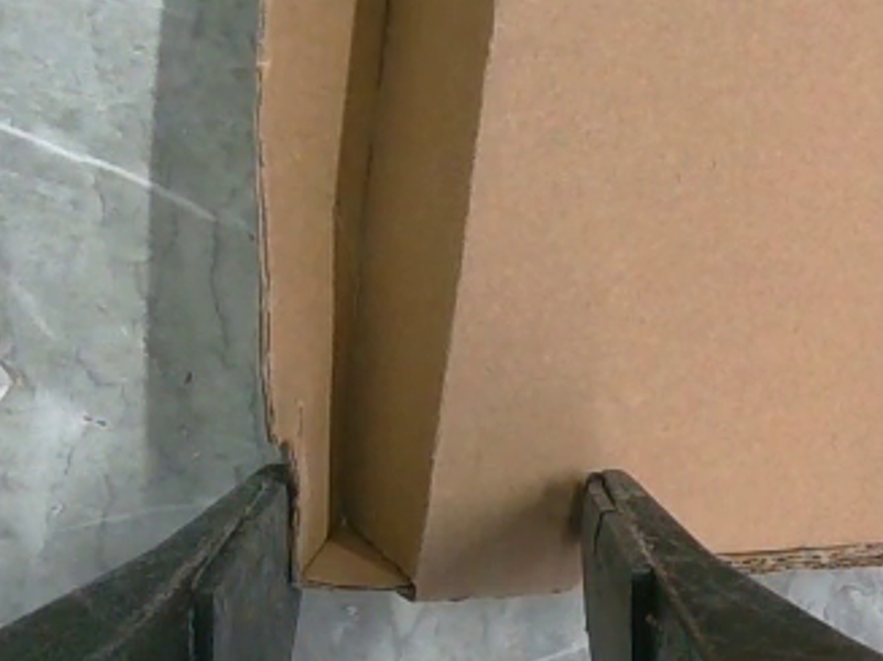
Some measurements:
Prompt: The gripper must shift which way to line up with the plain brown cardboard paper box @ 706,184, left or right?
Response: Right.

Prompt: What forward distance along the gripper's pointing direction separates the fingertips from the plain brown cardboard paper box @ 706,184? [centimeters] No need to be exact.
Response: Around 3 centimeters.

